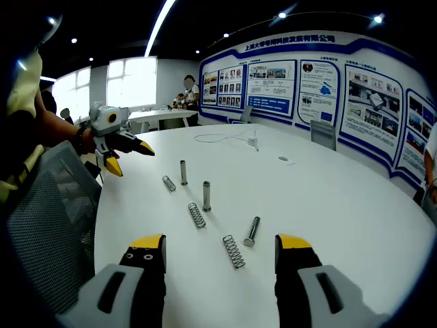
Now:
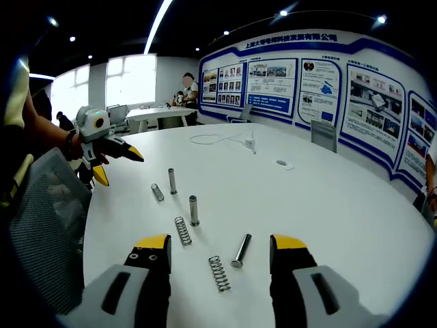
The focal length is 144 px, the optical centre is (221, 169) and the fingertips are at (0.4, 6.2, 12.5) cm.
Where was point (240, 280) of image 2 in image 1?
[252, 259]
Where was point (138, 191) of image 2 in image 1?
[149, 183]
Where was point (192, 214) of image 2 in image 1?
[205, 200]
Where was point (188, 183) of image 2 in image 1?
[197, 176]
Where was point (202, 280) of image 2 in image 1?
[217, 259]
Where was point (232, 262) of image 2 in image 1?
[244, 240]
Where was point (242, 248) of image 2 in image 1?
[252, 228]
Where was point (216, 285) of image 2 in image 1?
[230, 263]
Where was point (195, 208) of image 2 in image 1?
[208, 194]
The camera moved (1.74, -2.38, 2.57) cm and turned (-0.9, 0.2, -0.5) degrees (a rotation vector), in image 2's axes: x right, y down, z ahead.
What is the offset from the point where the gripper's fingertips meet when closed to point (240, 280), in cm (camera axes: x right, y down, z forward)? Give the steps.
Match in image 1: (252, 259)
Lens distortion: too large to triangulate
Depth by eye ≈ 14.7 cm
Right of the camera ≈ 2.5 cm
Down from the camera ≈ 14.6 cm
Offset = (right, down, depth) − fingertips = (2.5, 14.6, 14.7) − (0.4, 6.2, 12.5) = (2.1, 8.4, 2.2) cm
If I closed now, would that point be between the fingertips? no
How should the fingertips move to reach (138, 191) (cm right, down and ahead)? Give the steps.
Match in image 1: (149, 183)
Lens distortion: too large to triangulate
Depth by eye ≈ 29.5 cm
Right of the camera ≈ -19.4 cm
Down from the camera ≈ 5.2 cm
Offset = (right, down, depth) − fingertips = (-19.4, 5.2, 29.5) − (0.4, 6.2, 12.5) = (-19.8, -1.0, 17.0) cm
If I closed now, would that point be between the fingertips? no
